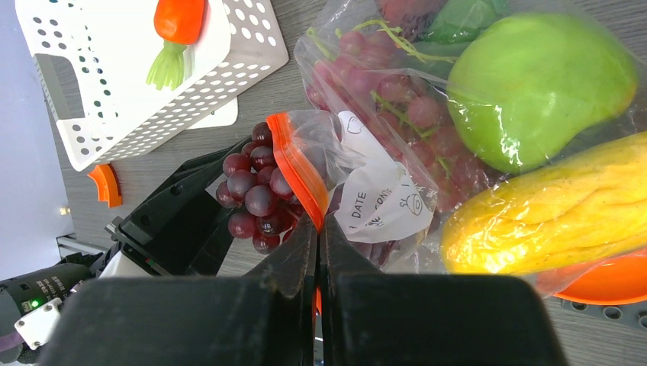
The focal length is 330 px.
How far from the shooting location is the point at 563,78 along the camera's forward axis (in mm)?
139

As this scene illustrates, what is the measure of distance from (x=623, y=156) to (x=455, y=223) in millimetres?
73

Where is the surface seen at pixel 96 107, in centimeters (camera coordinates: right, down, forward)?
(-28.8, -9.7, 41.1)

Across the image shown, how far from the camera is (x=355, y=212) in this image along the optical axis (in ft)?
0.481

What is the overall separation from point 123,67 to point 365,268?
469 mm

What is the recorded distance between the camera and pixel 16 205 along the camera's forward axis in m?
0.617

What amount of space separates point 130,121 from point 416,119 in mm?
400

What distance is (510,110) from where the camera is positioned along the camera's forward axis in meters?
0.150

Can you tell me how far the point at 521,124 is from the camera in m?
0.148

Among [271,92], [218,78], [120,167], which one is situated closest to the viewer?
[218,78]

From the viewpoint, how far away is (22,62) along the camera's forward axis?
60.4 cm

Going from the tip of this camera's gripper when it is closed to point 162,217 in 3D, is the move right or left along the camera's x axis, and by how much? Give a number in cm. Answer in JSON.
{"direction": "left", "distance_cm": 11.4}

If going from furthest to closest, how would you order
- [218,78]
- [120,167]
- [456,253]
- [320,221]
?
[120,167], [218,78], [456,253], [320,221]

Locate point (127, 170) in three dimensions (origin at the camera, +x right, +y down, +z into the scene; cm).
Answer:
(-28.8, -2.0, 47.8)

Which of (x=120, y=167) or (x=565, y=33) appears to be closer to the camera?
(x=565, y=33)

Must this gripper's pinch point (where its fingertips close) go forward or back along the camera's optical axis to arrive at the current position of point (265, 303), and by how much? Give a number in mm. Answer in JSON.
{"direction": "back", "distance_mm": 114}

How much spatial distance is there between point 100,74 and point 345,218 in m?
0.437

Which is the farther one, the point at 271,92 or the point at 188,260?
the point at 271,92

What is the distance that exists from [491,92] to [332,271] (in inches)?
4.83

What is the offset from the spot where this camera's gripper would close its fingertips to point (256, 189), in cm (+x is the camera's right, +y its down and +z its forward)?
(-4.1, -1.3, 6.4)

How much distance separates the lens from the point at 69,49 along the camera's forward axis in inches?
15.76

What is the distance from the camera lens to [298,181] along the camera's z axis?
0.131m

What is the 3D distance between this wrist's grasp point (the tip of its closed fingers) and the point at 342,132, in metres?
0.047

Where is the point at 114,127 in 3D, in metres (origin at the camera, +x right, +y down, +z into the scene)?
(-0.271, -0.072, 0.420)

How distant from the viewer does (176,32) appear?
31.7 cm

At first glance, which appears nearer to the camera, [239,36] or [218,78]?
[239,36]

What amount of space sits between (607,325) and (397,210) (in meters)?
0.174
